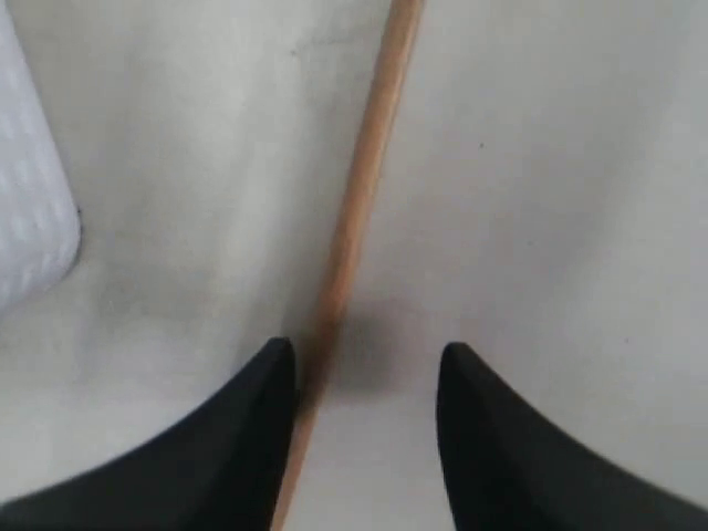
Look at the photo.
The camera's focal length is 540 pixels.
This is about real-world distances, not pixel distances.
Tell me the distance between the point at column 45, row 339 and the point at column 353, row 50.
3.7 in

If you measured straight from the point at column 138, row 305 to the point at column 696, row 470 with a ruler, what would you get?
5.6 in

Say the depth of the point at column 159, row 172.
4.7 in

